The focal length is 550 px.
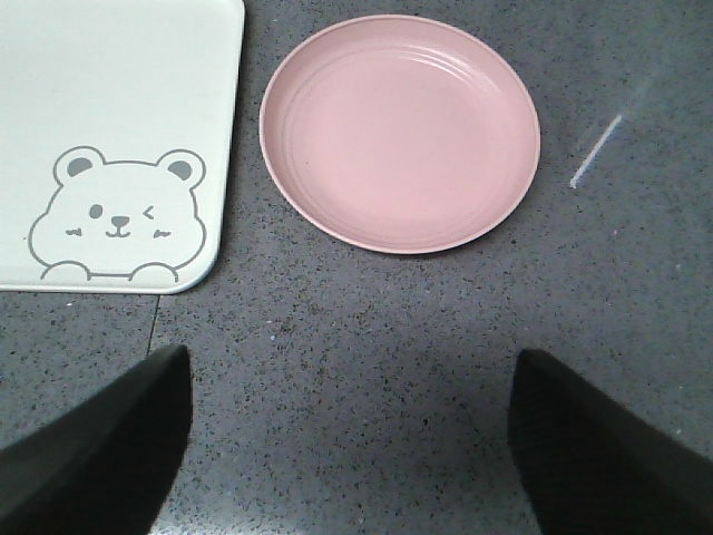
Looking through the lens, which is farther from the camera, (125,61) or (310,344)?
(125,61)

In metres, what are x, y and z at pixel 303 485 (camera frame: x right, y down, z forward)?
(-0.032, 0.137, 0.325)

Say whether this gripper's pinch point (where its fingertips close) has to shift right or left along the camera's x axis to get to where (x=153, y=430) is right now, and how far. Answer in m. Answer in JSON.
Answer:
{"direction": "left", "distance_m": 0.035}

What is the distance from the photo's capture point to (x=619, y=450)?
7.9cm

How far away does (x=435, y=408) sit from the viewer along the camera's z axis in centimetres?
34.5

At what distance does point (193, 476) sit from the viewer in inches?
12.78

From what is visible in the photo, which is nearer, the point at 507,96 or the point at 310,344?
the point at 310,344

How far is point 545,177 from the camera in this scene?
16.25 inches

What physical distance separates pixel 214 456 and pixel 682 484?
30.2 centimetres

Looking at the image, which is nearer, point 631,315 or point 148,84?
point 631,315

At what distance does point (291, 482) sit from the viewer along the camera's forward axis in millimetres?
325

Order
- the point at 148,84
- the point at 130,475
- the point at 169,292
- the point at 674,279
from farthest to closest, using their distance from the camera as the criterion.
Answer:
the point at 148,84 → the point at 674,279 → the point at 169,292 → the point at 130,475

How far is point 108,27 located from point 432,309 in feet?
1.103

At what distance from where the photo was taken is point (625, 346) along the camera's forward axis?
0.366 meters

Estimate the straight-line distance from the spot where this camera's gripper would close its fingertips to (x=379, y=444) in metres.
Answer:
0.232

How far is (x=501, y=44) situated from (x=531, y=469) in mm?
419

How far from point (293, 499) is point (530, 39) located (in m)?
0.394

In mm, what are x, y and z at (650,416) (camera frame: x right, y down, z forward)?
(183, 104, 350)

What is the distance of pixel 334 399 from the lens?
0.344 meters

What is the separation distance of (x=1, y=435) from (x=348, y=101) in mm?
315

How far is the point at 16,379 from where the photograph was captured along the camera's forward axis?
1.116 feet

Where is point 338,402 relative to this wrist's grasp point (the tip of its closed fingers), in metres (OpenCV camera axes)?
(-0.012, 0.064, 0.223)

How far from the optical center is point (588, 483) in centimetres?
8.7

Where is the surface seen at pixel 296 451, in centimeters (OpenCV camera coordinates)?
(-3.6, 12.0, 33.2)

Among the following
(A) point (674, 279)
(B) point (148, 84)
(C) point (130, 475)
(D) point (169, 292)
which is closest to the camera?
(C) point (130, 475)

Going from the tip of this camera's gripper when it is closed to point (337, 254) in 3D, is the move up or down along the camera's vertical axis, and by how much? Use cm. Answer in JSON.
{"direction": "up", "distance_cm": 2.7}

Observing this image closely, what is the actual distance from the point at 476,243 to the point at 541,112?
0.129 metres
